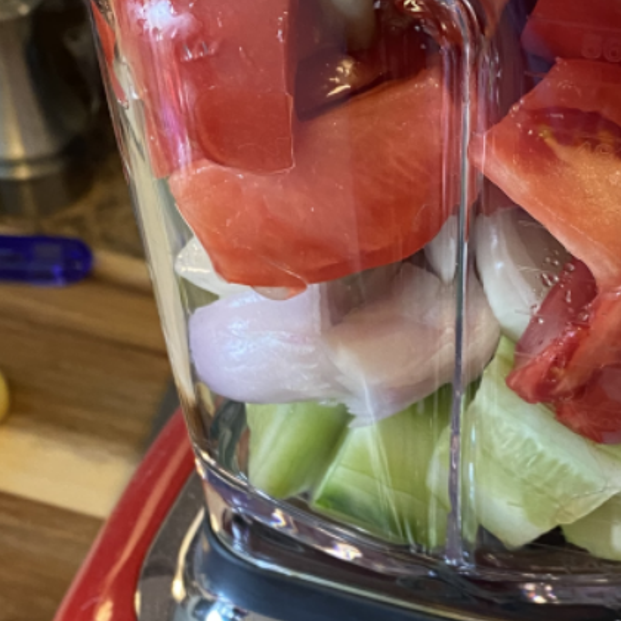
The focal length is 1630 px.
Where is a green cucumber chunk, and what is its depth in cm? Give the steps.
Position in the image: (535, 463)
Edges: (466, 411), (598, 506)
Apparent size = √((598 − 466)² + (506 − 411)²) = 163 px
Real size ≈ 3.2 cm
Depth = focal length × real size ÷ apparent size = 1630 × 3.2 ÷ 163 = 32.0 cm
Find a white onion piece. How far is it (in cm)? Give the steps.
Position in the image: (343, 340)
Edges: (192, 355), (497, 328)
Apparent size = √((497 − 192)² + (355 − 328)²) = 306 px
Real size ≈ 5.9 cm
Depth = focal length × real size ÷ apparent size = 1630 × 5.9 ÷ 306 = 31.4 cm
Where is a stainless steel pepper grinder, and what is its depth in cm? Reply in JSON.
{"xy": [2, 42], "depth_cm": 55.6}
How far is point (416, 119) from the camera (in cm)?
28.9
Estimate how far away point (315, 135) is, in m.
0.28
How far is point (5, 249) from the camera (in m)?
0.54
